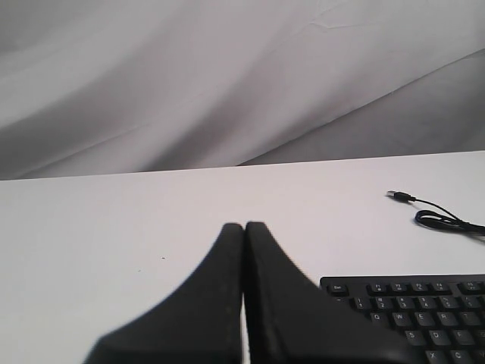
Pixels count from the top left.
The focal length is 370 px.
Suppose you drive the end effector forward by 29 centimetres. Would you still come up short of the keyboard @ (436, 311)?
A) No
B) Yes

A

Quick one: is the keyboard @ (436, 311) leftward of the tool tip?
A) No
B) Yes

A

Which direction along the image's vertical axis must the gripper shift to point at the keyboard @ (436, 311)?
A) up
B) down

B

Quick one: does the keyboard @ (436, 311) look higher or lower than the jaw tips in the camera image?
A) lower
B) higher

A

